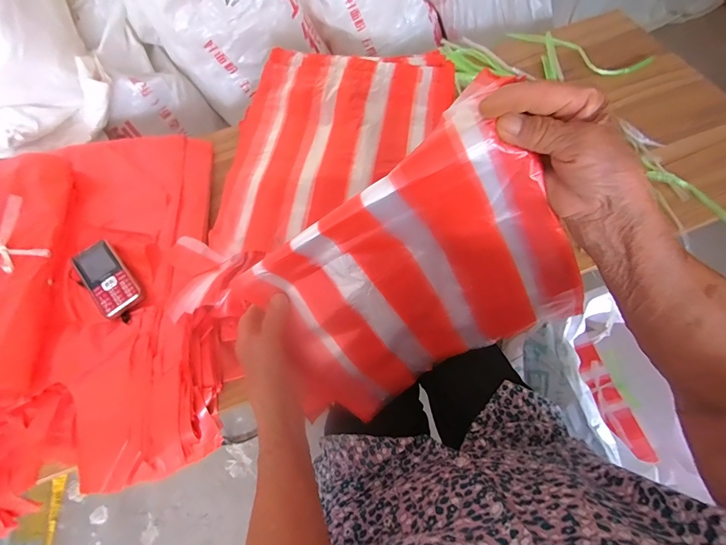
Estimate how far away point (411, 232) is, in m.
0.34
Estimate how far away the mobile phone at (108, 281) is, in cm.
50.3
